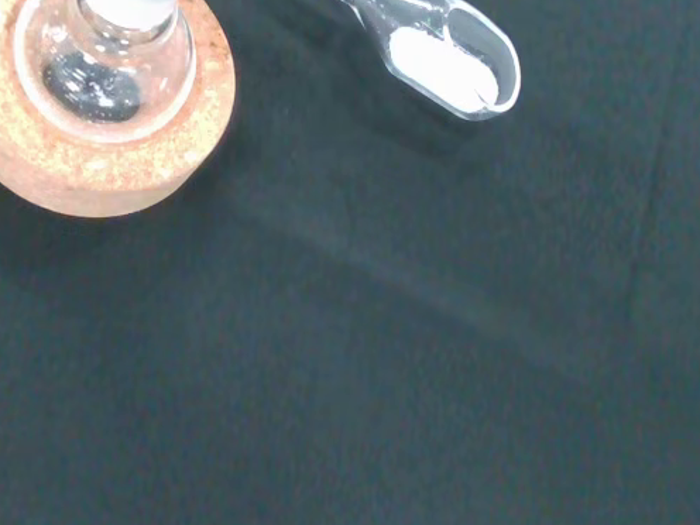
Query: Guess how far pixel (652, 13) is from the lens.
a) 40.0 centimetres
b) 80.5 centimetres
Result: a) 40.0 centimetres
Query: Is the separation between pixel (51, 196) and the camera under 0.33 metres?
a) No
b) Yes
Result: b) Yes
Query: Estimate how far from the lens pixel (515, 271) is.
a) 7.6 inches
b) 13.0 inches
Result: b) 13.0 inches
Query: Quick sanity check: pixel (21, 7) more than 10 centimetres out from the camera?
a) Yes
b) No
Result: a) Yes
